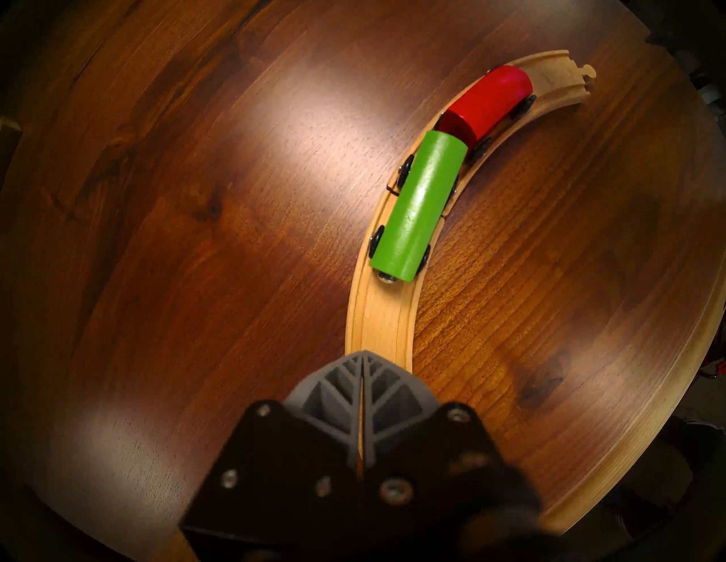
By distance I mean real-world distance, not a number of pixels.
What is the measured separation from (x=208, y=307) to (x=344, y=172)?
0.126m

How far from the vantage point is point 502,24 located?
6.29 inches

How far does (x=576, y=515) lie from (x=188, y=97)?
451mm

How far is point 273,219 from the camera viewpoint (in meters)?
0.173

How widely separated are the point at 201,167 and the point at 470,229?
0.182 m

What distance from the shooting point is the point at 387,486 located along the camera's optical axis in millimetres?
53

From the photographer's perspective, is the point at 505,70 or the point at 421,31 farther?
the point at 421,31

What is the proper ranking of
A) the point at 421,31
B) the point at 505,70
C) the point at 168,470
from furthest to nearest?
the point at 168,470
the point at 421,31
the point at 505,70

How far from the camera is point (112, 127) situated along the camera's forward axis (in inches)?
6.90

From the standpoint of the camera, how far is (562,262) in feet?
0.546

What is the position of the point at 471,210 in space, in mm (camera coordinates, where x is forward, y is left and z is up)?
(167, -68, 45)

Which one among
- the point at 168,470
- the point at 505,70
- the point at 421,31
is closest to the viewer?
the point at 505,70

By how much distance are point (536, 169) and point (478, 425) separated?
167 mm

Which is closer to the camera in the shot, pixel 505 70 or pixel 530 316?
pixel 505 70

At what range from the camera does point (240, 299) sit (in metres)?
0.176

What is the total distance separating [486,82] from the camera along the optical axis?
0.127 metres

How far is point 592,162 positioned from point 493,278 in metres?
0.111

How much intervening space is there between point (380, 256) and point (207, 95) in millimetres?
172

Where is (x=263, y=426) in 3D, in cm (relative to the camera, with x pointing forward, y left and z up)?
(7.1, 2.7, -3.9)

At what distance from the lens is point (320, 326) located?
174mm

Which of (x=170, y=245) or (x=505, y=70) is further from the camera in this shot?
(x=170, y=245)

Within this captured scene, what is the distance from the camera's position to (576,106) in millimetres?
161

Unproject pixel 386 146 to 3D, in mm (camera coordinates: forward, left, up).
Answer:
(168, -15, 85)
